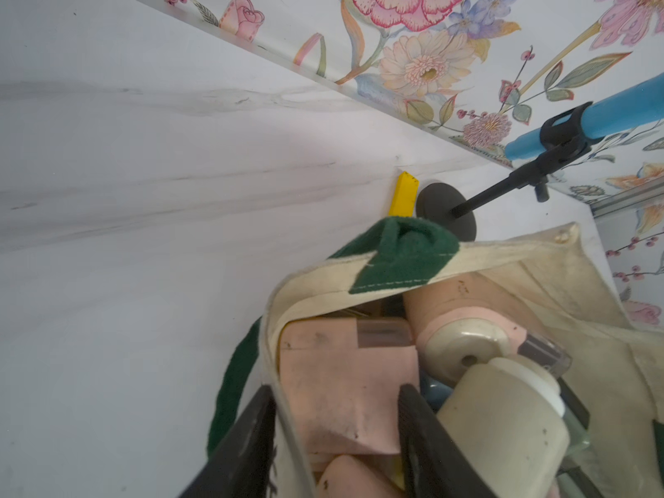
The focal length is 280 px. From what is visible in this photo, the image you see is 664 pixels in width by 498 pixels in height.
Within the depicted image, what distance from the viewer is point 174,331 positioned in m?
0.25

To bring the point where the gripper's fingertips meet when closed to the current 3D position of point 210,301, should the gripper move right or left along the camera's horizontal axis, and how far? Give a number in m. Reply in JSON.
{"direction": "left", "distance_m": 0.115}

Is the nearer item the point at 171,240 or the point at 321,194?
the point at 171,240

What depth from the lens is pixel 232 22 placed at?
377 mm

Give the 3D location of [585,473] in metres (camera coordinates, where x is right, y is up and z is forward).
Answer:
(0.188, -0.155, 0.205)

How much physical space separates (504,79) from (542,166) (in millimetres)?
207

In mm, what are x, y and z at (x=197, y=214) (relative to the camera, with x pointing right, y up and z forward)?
(-134, 33, 282)

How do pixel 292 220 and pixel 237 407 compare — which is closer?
pixel 237 407

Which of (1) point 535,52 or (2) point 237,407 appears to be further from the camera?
(1) point 535,52

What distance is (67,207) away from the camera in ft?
0.79

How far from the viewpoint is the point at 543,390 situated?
12.7 cm

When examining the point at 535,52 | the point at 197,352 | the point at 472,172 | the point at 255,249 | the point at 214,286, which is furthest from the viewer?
the point at 472,172

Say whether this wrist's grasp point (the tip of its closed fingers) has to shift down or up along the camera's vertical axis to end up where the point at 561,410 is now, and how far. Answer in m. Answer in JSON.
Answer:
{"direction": "down", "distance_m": 0.021}

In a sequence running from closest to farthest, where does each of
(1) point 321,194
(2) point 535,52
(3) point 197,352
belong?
(3) point 197,352 < (1) point 321,194 < (2) point 535,52

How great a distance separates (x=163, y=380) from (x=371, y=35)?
44.7 cm

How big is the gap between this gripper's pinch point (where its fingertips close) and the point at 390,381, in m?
0.06

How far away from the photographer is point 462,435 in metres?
0.12

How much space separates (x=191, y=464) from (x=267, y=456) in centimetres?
19.2

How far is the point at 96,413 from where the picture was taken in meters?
0.21

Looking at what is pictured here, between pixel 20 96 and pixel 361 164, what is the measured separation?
0.35 m

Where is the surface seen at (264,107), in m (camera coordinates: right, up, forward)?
(-0.085, 0.168, 0.352)

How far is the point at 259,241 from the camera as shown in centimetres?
30.0

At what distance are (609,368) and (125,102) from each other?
18.33 inches

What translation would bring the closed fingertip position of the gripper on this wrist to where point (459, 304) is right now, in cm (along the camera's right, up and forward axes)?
(6.8, 1.9, 5.8)

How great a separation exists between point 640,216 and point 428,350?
0.86 m

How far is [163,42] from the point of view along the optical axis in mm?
321

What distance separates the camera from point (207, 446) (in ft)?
0.76
